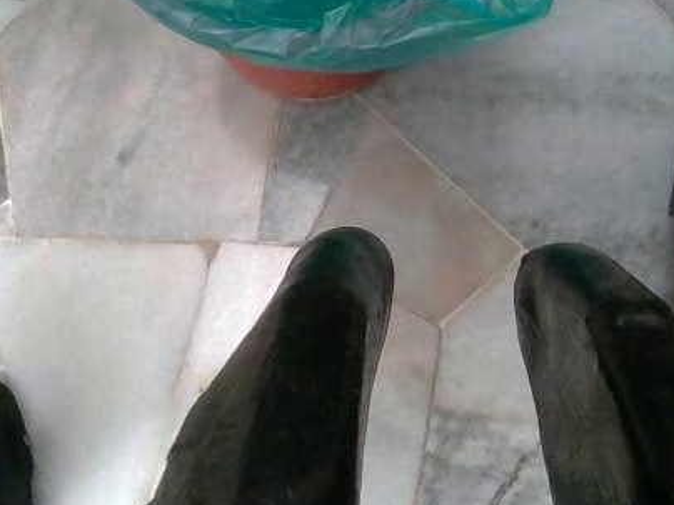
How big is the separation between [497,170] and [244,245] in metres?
0.264

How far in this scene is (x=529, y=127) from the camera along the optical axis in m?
0.669

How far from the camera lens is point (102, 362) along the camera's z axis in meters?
0.659

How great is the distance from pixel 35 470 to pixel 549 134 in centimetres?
59.2

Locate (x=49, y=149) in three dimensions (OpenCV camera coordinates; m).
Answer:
(-0.275, -0.100, 0.667)

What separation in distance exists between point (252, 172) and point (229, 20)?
0.274 meters

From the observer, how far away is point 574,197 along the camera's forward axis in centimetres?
66.6

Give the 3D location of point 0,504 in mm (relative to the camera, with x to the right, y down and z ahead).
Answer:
(-288, 217, 616)

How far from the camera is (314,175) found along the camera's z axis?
66.7cm

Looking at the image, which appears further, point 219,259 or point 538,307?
point 219,259

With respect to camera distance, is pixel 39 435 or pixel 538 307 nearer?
pixel 538 307

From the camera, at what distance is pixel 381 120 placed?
669 mm

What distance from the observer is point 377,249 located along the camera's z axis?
97 mm

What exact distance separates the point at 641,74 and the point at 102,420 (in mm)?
639

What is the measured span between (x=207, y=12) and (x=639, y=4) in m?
0.498

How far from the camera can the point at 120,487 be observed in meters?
0.655

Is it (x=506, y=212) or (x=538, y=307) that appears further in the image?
(x=506, y=212)

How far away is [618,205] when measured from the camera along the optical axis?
2.185 ft

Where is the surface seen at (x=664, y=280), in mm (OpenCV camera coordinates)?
(337, 30, 663)

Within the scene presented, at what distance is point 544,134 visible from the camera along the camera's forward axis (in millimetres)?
669

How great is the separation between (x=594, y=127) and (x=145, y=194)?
0.456m
